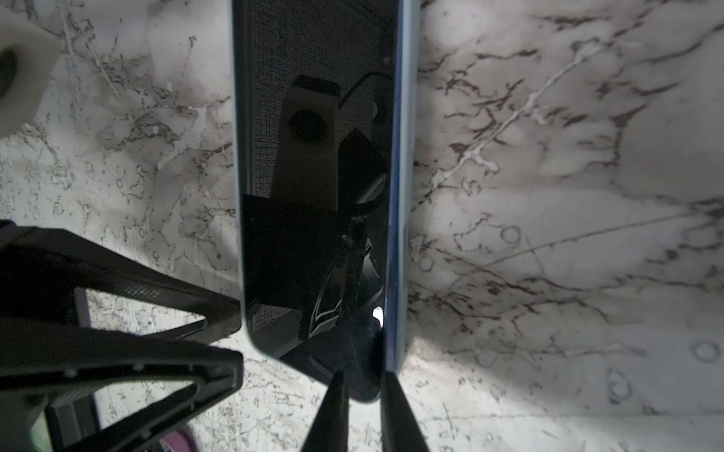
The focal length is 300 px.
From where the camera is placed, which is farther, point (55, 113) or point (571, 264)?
point (55, 113)

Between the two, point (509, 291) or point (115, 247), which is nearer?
point (509, 291)

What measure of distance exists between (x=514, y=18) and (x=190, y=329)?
16.9cm

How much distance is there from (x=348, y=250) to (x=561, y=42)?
8.6 cm

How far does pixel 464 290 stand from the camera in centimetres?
10.3

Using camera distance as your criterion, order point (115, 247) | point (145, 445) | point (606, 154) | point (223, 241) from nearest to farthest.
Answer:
point (606, 154)
point (145, 445)
point (223, 241)
point (115, 247)

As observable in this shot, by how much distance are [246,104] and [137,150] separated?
93mm

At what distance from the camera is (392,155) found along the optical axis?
0.101m

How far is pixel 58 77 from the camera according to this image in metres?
0.190

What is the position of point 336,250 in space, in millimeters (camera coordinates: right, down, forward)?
(-9, 8, 113)

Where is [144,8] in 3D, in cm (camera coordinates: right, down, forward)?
(-10.7, -10.0, 14.7)

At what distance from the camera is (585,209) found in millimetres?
84

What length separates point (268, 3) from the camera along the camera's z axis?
4.23 inches

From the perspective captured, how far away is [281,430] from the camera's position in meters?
0.154

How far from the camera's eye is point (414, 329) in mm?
113

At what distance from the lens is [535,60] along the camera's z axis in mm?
83

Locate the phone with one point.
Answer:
(315, 155)

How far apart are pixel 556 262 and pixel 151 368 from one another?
0.128m
